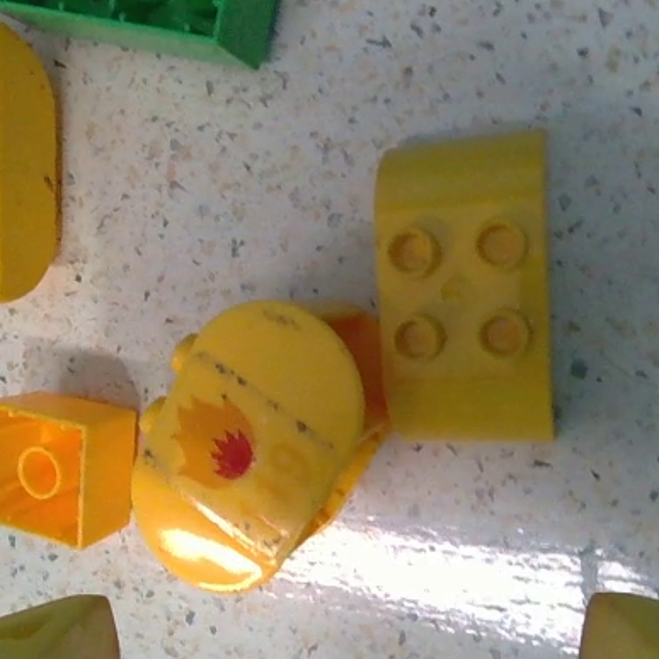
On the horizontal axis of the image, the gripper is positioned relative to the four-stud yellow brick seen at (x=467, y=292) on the left.
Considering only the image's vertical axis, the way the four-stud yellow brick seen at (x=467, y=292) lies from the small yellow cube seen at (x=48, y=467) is up.
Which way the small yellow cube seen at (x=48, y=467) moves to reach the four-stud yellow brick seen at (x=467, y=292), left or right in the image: right.
